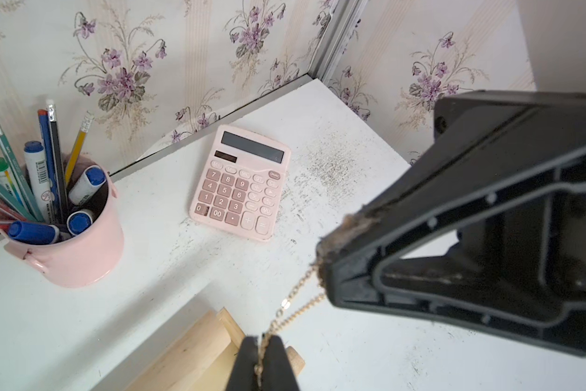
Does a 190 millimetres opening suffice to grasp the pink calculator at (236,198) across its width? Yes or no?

Yes

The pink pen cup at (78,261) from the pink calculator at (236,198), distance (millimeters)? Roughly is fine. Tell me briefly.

Roughly 204 millimetres in a straight line.

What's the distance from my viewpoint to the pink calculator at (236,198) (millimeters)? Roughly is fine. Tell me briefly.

Roughly 443 millimetres.

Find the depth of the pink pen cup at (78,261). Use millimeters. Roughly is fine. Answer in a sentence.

I'd estimate 303 millimetres.

